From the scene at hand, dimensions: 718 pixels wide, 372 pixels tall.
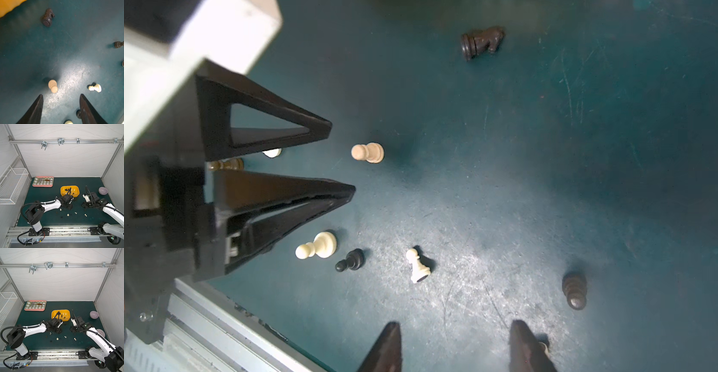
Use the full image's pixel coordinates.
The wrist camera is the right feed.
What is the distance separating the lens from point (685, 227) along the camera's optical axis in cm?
17.0

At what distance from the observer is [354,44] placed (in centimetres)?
26.4

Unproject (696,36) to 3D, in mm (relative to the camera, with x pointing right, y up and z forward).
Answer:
(174, 87, 164)

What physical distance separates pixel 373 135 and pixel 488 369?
199mm

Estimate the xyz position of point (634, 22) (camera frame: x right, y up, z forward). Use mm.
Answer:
(143, 101, 177)

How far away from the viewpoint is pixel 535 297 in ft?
0.68

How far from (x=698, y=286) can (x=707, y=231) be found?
3.3 centimetres

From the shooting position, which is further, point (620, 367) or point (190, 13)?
point (620, 367)

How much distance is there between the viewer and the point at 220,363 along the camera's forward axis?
1.109ft

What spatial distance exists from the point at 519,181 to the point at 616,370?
0.443 feet

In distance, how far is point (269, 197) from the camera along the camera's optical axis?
15.8 centimetres

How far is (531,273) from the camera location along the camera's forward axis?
0.21m

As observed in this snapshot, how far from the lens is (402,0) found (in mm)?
244

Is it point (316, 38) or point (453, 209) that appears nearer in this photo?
point (453, 209)

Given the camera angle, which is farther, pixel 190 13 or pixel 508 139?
pixel 508 139

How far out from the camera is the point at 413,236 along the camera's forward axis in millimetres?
245

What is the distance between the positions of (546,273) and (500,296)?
3.9 cm
